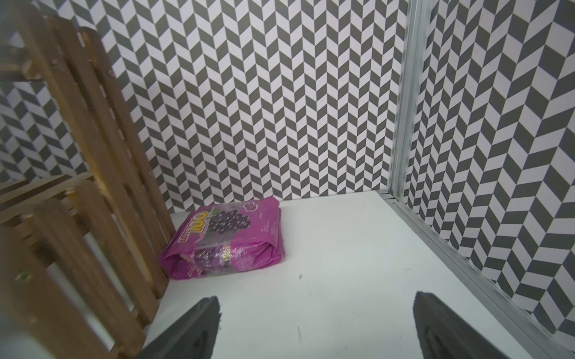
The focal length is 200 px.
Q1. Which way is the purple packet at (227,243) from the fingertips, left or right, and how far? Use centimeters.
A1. 11.3 left

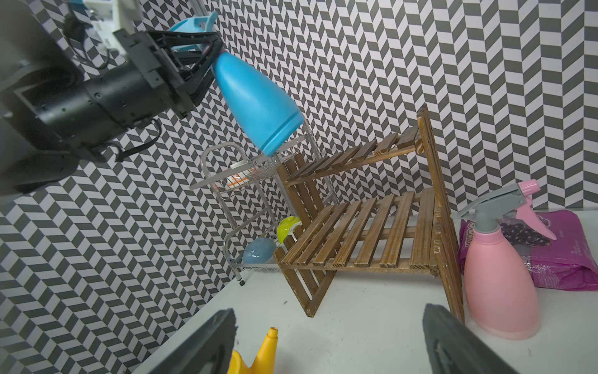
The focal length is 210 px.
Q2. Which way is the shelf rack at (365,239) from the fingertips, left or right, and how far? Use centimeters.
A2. 8.3 right

